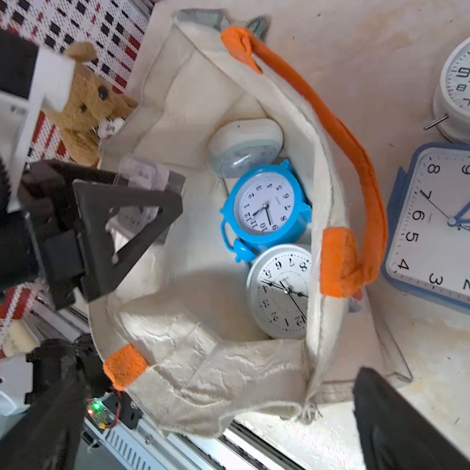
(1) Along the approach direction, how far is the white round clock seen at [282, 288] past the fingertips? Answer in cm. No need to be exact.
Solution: That'd be 24 centimeters.
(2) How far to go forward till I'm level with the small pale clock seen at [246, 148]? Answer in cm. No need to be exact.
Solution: Around 35 centimeters forward.
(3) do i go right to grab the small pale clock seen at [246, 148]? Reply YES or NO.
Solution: YES
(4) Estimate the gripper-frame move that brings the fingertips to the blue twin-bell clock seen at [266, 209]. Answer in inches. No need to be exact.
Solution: It's 3 inches right, 4 inches down and 13 inches forward.
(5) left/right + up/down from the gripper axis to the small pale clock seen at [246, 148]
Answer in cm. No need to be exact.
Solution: To line the gripper up with the small pale clock seen at [246, 148] in its own frame, it should move 4 centimeters right and 3 centimeters down.
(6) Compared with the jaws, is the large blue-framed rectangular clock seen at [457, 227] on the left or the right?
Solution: Right.
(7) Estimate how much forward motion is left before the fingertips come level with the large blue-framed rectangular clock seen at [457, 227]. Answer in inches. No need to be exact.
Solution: About 8 inches, forward only.
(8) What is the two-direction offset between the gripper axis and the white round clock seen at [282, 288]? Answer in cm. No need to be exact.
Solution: The sideways and vertical offset from the gripper's axis to the white round clock seen at [282, 288] is 8 centimeters right and 16 centimeters down.
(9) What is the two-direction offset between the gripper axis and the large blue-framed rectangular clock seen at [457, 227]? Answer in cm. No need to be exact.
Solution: It's 24 centimeters right and 7 centimeters down.
